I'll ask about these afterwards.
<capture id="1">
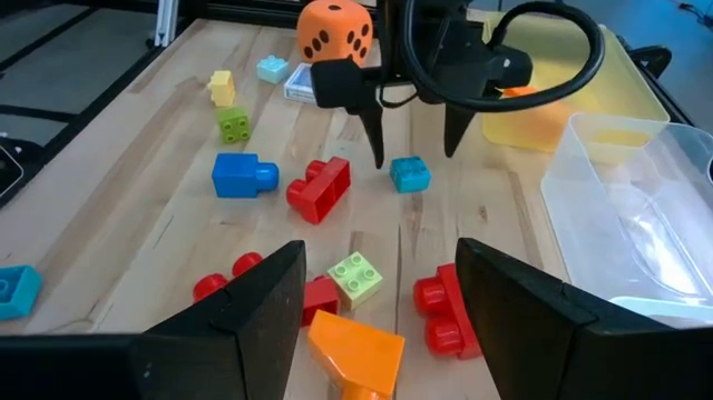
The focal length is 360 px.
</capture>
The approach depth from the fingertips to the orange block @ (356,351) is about 8.7 centimeters.
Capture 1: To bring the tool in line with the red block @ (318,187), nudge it left.
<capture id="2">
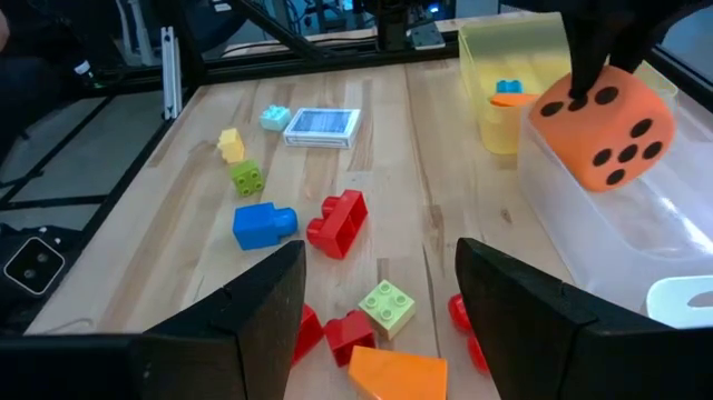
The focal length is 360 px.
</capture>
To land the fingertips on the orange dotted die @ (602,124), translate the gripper 18.3 centimeters right, 1.2 centimeters up and 18.8 centimeters forward.
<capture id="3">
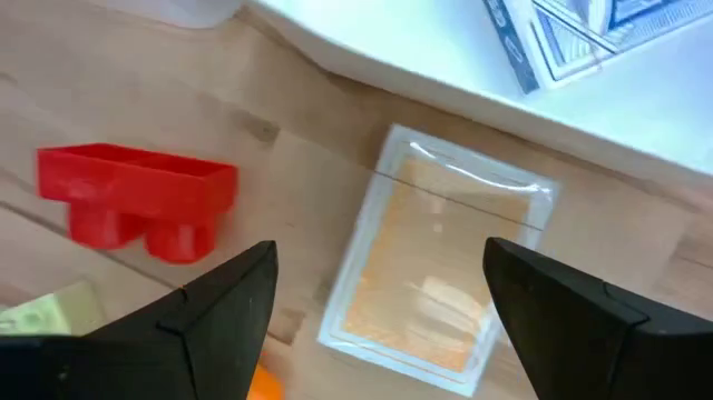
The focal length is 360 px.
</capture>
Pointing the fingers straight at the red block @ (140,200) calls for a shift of 8.7 centimeters left and 1.0 centimeters up.
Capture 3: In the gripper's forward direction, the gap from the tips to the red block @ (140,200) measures 2.4 centimeters.
